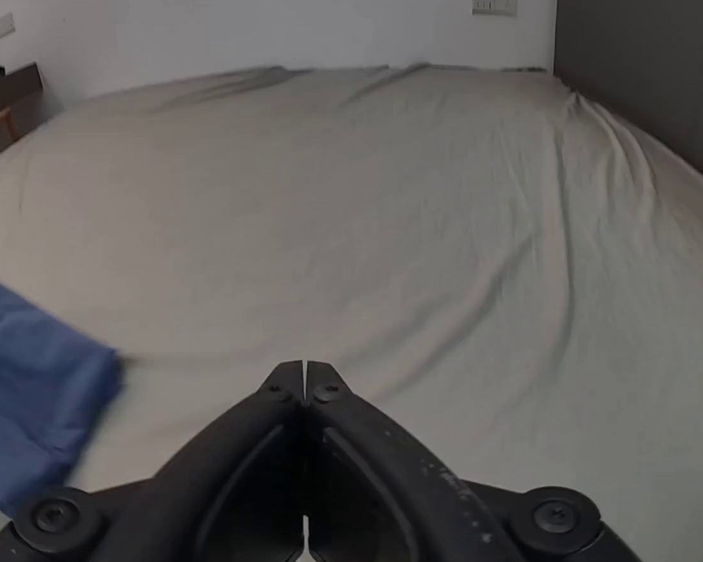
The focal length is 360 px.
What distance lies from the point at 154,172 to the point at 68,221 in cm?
18.7

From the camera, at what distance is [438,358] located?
1.038ft

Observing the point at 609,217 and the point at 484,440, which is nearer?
the point at 484,440

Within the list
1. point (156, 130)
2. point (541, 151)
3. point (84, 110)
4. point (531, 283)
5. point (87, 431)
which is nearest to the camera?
point (87, 431)

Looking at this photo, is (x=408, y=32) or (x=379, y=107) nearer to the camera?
(x=379, y=107)

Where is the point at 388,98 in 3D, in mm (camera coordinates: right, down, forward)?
(102, -455, 831)

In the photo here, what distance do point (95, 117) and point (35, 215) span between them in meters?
0.664

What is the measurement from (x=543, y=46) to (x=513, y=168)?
94.9 cm

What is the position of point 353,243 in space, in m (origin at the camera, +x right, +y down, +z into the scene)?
(0.002, -0.044, 0.429)

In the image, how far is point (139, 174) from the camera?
0.581 meters

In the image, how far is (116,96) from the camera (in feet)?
3.558

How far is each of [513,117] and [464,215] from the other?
1.493 feet

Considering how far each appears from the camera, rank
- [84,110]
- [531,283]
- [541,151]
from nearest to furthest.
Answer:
[531,283]
[541,151]
[84,110]

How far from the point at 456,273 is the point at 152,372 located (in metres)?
0.325

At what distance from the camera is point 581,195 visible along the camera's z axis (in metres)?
0.490

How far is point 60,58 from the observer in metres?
1.021

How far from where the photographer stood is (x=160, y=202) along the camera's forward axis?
509 millimetres

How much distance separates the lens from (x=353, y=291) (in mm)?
375

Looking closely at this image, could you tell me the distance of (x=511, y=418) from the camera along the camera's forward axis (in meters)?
0.271

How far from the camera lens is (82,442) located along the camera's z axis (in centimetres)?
24.0

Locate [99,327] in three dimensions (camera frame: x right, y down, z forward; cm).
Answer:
(-27.0, 6.4, 33.0)

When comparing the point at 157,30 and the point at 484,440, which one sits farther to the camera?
the point at 157,30

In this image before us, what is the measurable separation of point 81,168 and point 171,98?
1.610ft
